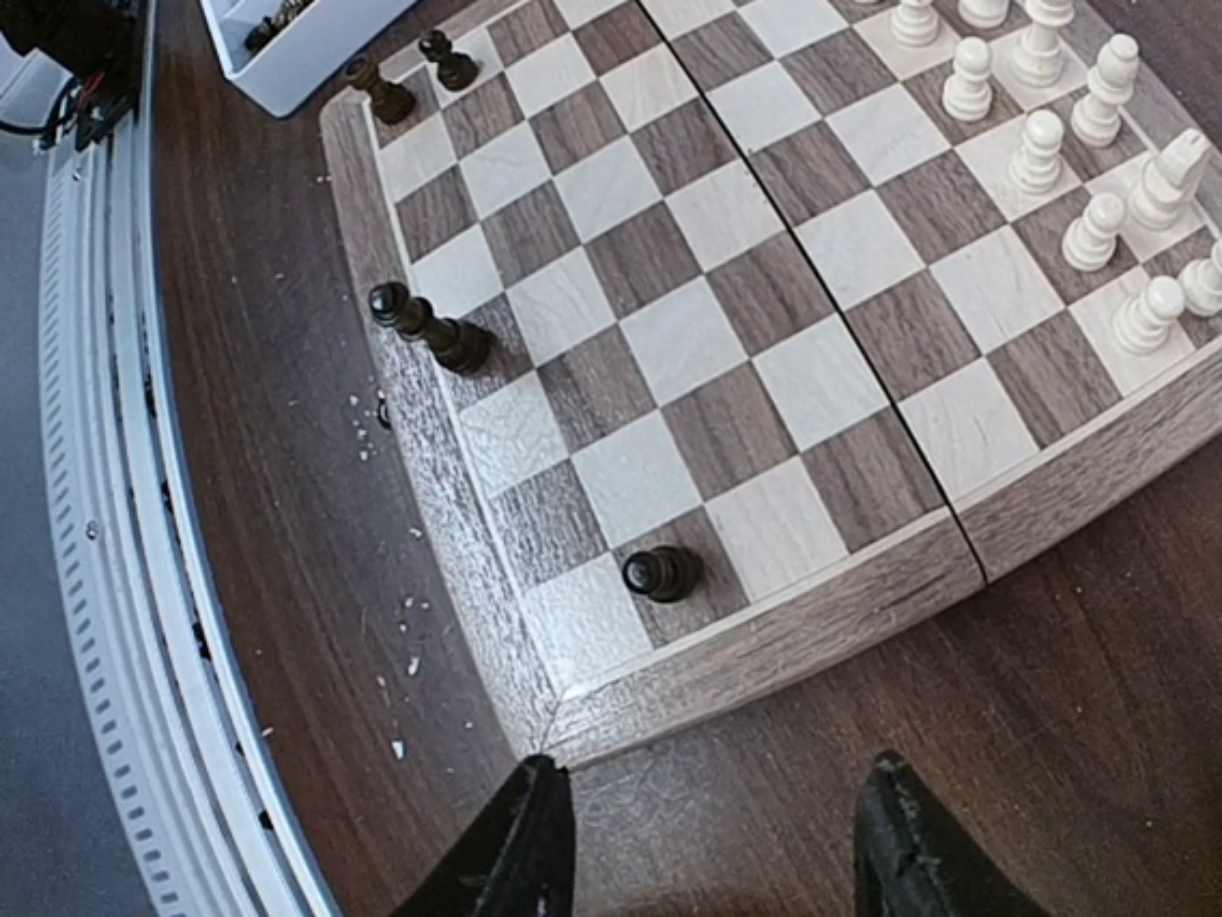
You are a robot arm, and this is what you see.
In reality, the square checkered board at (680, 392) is 11.9 centimeters wide.
